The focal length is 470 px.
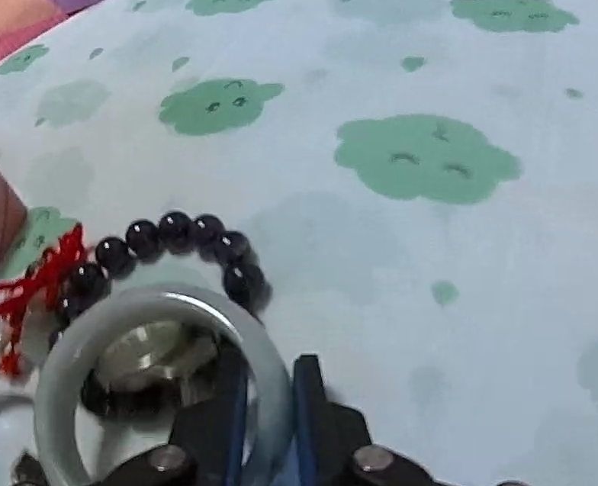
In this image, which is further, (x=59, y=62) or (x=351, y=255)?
(x=59, y=62)

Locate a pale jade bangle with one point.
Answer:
[65, 387]

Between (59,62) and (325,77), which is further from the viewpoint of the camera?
(59,62)

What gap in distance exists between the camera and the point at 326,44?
9.07 inches

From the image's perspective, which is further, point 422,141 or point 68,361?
point 422,141

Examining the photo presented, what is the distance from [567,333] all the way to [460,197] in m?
0.061

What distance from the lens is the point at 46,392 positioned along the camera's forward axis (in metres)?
0.115

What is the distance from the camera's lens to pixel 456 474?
10.6 centimetres

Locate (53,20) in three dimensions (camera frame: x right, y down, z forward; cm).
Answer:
(-42.4, -39.8, 67.4)

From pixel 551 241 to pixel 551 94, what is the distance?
0.256 ft

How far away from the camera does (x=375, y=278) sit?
0.148m

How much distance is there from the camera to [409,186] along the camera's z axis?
0.166 m

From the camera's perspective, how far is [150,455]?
0.246ft

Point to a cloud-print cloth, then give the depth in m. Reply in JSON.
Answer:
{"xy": [431, 158], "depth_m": 0.171}

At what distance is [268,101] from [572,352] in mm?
166

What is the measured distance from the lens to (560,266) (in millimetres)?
132

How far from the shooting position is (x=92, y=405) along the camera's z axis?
130mm

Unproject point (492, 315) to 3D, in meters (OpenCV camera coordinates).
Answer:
(0.058, 0.021, 0.130)

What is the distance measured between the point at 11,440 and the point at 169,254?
3.78 inches
